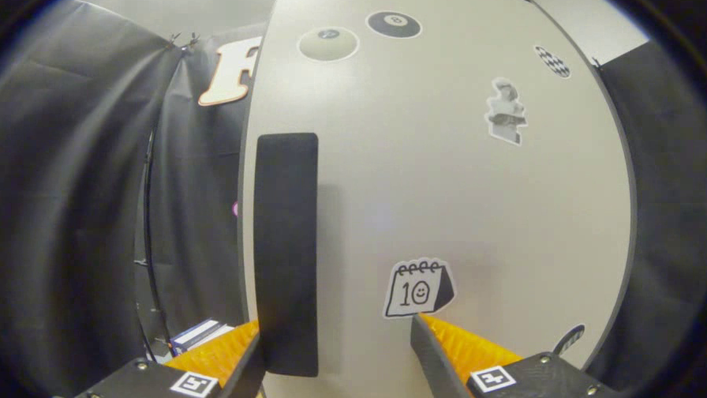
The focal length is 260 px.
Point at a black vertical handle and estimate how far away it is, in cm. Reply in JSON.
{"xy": [285, 204], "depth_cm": 11.5}
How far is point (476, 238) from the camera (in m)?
0.15
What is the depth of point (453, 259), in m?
0.15
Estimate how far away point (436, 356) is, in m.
0.10
